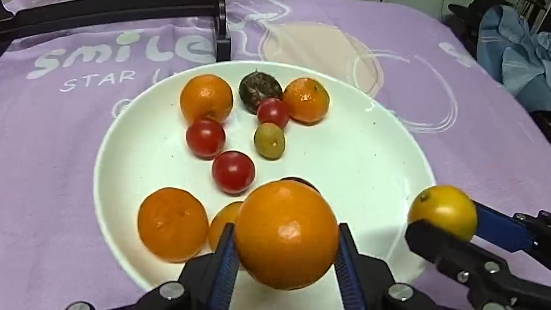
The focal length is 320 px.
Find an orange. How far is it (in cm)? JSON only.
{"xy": [286, 233], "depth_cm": 9.1}
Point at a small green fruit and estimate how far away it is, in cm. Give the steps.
Position in the image: (268, 141)
Edges: (269, 123), (269, 160)
Size in pixels = 160 - 123 = 37 px
Actual size ≈ 2.9 cm
Distance from the camera = focal length × actual size / size in pixels = 320 × 2.9 / 37 = 25.1 cm
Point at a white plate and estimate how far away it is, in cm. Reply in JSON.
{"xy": [368, 174], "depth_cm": 26.3}
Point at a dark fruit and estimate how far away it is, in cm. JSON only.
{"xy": [260, 91], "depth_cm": 28.2}
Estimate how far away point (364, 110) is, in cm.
29.6
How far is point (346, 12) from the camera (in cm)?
47.2
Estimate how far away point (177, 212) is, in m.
0.169
